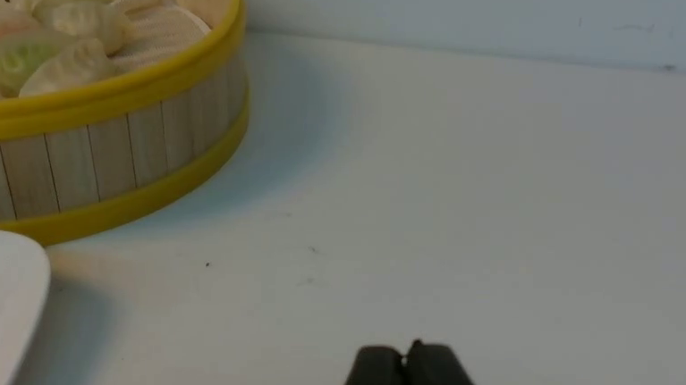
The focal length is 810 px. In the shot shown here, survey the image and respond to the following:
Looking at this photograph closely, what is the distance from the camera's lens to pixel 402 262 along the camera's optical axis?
0.381 m

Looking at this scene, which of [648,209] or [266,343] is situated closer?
[266,343]

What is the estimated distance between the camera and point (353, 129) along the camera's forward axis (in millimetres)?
479

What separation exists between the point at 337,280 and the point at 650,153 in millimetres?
220

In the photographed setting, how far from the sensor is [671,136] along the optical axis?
48.8 cm

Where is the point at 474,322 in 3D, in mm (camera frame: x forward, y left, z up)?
(348, -57, -56)

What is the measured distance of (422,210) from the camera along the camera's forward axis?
41.6cm

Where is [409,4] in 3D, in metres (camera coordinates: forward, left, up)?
(0.559, -0.046, 0.130)

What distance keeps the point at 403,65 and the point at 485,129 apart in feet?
0.305

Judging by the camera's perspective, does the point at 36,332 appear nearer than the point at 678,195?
Yes

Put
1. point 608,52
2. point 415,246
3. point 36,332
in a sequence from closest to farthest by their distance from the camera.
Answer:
point 36,332 < point 415,246 < point 608,52

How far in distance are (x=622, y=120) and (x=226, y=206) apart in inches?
10.13

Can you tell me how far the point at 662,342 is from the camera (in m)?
0.342

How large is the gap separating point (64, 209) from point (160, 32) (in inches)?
6.56

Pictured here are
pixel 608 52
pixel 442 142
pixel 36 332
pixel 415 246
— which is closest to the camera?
pixel 36 332

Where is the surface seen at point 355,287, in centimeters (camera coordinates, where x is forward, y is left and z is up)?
(36.5, -0.6, -4.3)

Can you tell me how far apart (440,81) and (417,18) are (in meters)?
0.058

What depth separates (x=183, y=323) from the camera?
34.3 cm

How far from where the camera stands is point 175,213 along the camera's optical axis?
40.5 cm

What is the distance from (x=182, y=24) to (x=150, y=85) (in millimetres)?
151

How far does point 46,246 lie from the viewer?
1.249 ft

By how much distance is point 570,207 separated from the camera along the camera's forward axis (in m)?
0.422

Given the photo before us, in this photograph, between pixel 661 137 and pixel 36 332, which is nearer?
pixel 36 332
